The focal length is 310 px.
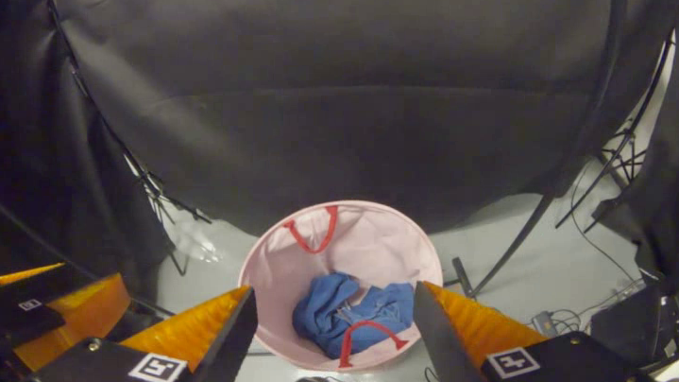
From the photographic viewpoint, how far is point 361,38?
475 mm

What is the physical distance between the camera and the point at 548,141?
0.621 m

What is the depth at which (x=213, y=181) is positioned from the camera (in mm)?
840

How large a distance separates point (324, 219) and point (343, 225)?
0.053 metres

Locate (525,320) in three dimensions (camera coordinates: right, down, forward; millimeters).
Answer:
(586, 473, 742)

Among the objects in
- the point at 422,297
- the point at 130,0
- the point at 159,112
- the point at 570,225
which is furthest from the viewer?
the point at 570,225

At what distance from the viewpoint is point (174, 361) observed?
7.1 centimetres

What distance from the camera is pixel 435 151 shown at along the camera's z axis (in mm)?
676

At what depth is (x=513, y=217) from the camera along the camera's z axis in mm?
1040

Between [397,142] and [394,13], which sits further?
[397,142]

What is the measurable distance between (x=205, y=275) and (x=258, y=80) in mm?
900

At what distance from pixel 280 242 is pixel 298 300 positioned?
0.191 metres

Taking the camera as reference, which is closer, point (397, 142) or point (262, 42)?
point (262, 42)

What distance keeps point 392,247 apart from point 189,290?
33.57 inches

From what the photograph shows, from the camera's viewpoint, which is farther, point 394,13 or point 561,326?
point 561,326

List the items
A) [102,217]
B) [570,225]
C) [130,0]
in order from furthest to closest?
[570,225]
[102,217]
[130,0]

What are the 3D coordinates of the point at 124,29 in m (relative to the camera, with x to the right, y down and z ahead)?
(-0.483, -0.398, 0.453)

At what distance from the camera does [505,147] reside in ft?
2.137

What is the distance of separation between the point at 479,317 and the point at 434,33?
0.514m

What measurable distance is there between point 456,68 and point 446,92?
2.36 inches

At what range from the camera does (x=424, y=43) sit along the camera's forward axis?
0.467 m

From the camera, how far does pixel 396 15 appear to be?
0.433 meters

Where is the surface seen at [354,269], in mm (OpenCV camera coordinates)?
(39, 225, 746)
